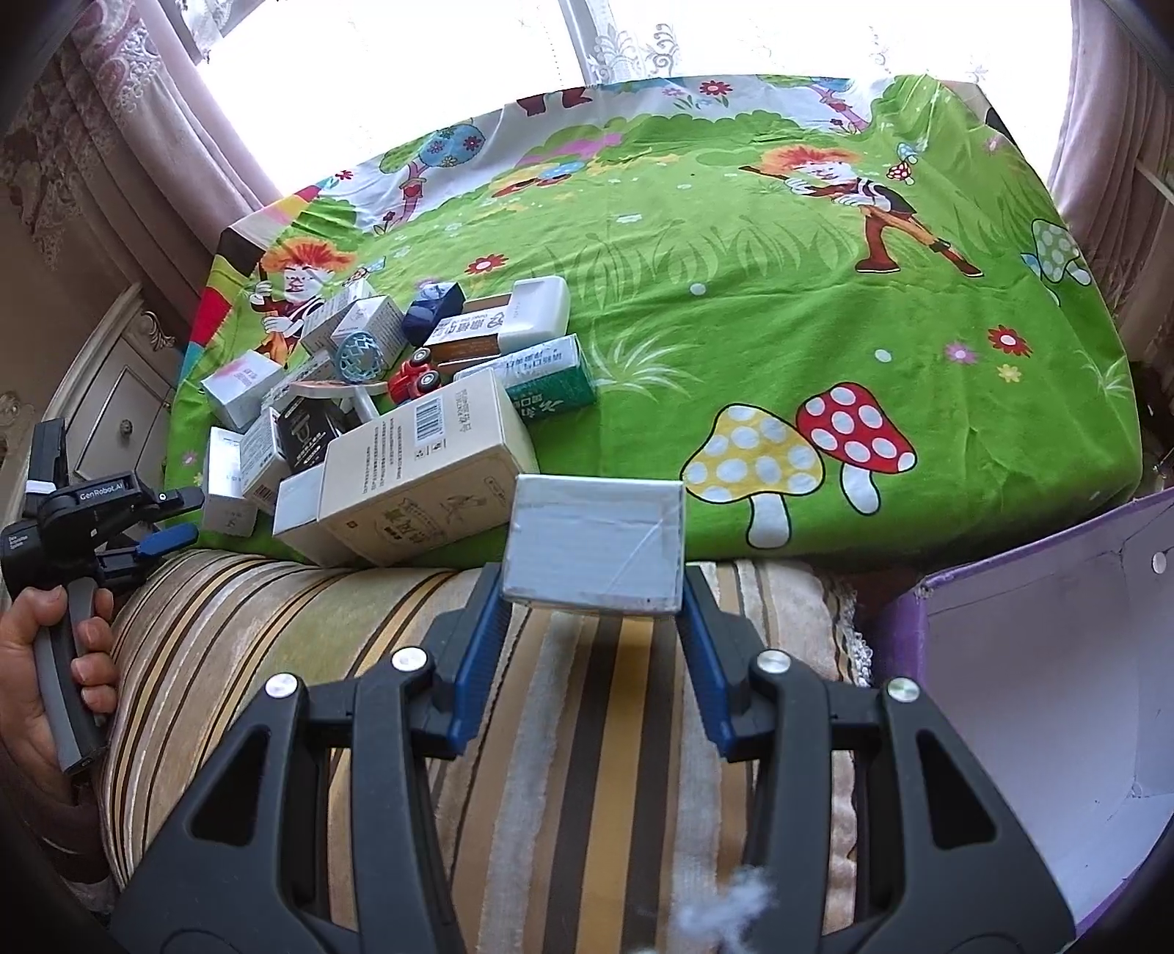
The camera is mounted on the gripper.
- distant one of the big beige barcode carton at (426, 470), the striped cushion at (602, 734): The big beige barcode carton
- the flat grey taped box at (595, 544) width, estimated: 4.1 cm
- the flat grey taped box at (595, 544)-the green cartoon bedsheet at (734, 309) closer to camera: The flat grey taped box
